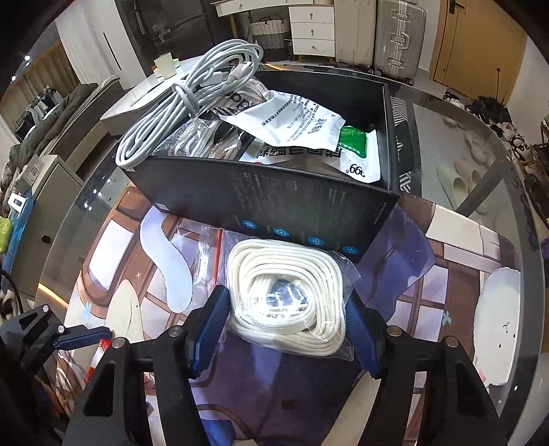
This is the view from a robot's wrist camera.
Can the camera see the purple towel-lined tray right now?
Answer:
No
